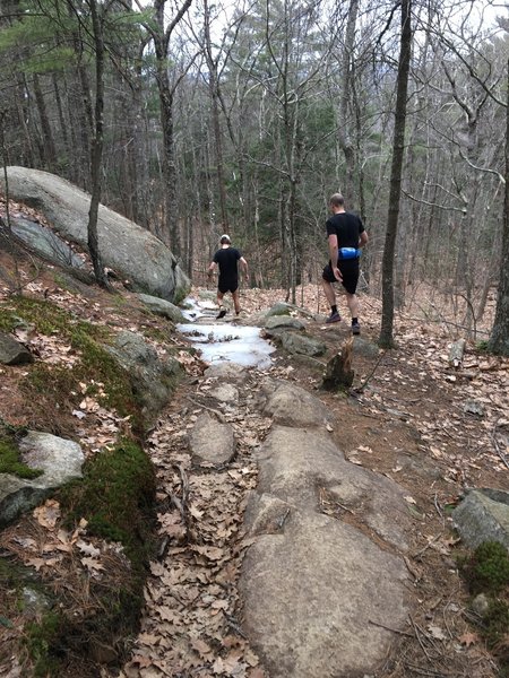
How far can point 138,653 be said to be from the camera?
2.48 metres

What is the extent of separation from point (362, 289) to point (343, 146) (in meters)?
5.44

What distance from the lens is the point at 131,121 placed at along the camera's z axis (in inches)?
656

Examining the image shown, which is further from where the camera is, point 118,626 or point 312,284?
point 312,284

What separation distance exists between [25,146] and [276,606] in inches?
804

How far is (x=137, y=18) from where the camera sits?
8336 mm

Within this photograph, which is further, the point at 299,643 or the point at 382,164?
the point at 382,164

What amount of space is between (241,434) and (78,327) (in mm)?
2353

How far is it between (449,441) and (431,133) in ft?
77.5

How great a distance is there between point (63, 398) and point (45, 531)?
4.80ft

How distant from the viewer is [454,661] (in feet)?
8.68

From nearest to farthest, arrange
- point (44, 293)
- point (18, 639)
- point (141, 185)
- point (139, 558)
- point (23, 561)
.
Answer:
point (18, 639)
point (23, 561)
point (139, 558)
point (44, 293)
point (141, 185)

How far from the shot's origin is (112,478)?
327 centimetres

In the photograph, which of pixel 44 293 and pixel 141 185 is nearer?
pixel 44 293

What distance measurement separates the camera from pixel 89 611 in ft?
7.79

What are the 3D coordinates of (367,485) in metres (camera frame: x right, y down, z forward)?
(1.04, 1.35, 4.04)

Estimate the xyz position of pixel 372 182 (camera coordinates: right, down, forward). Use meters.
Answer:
(6.72, -8.90, 24.88)

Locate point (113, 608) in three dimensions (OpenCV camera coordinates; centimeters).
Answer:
(-80, 154, 249)

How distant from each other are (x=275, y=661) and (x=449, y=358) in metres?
5.98

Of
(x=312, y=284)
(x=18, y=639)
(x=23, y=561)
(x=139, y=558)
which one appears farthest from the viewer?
(x=312, y=284)

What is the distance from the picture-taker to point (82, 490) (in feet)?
9.87

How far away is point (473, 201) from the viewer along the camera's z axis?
13.1 metres

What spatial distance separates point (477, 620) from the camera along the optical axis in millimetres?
2908
